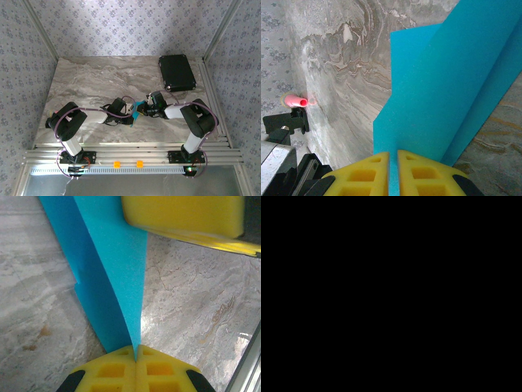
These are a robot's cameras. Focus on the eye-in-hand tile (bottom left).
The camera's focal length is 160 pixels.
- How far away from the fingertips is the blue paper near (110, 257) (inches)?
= 2.2
